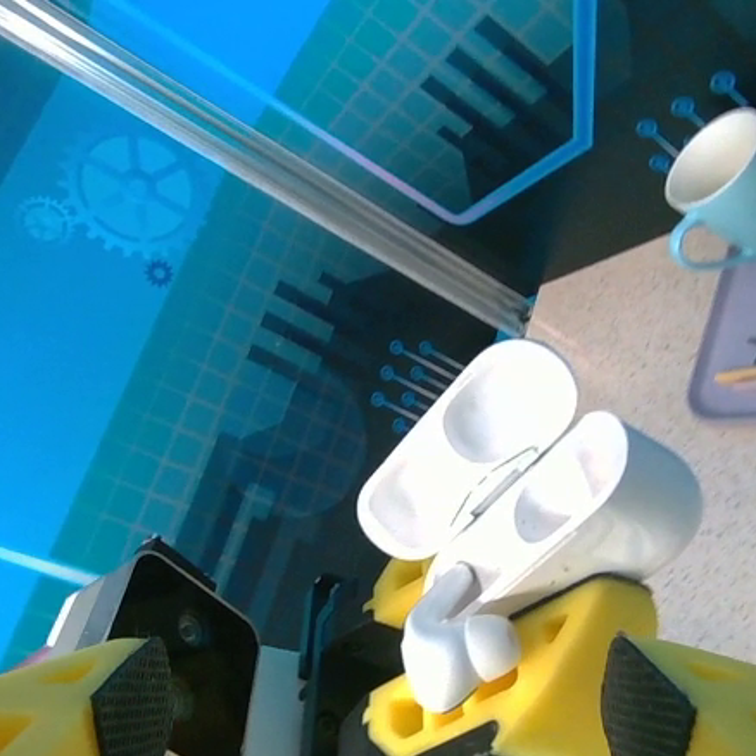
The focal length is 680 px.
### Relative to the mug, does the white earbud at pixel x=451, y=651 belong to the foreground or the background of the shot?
the foreground

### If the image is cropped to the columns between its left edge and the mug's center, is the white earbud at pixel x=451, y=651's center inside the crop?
yes

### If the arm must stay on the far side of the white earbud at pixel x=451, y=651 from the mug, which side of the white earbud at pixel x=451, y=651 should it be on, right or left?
left

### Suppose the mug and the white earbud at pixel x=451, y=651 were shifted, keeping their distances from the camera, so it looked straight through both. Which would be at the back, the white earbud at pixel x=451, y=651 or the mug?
the mug

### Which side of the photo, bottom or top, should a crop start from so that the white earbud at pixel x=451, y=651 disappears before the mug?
bottom

